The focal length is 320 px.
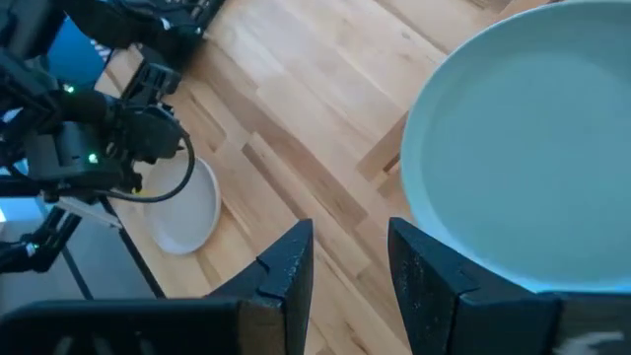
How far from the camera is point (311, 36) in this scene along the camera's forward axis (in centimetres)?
49.7

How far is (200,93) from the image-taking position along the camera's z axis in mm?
587

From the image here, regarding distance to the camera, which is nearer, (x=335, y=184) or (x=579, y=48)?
(x=579, y=48)

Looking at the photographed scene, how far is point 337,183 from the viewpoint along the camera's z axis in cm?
47.2

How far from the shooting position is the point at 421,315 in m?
0.08

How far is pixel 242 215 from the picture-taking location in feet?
1.77

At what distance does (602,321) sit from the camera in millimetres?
35

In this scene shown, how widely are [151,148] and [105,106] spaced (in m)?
0.07

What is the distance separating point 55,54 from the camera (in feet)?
2.45

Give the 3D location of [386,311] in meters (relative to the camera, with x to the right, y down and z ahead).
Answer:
(0.089, 0.182, 0.437)

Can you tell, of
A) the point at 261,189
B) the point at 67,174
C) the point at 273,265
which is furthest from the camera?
the point at 261,189

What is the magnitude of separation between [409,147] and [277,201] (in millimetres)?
312

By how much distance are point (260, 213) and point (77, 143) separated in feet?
0.88

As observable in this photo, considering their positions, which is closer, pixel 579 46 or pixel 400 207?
pixel 579 46

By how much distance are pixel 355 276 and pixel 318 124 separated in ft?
0.76

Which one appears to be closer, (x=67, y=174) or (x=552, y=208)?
(x=552, y=208)

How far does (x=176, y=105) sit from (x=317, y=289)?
43.2cm

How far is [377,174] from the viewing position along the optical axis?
448 millimetres

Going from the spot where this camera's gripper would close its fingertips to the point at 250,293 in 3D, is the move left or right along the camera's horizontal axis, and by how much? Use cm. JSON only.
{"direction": "left", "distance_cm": 2.4}

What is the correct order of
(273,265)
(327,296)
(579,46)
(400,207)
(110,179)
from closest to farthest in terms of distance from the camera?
1. (273,265)
2. (579,46)
3. (110,179)
4. (400,207)
5. (327,296)

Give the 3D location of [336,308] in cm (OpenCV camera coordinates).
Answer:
(2.2, 19.0, 46.7)

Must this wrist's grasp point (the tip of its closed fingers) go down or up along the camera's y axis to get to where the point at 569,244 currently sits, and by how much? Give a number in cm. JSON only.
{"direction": "down", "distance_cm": 2.3}

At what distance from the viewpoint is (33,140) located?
1.036ft

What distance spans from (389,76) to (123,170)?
379 millimetres

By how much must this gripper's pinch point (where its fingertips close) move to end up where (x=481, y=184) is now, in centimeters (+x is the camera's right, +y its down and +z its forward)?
(10.4, -1.4, 11.9)

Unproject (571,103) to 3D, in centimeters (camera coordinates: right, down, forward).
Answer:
(16.1, -4.9, 20.4)

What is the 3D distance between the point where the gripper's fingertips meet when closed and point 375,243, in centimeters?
35.1
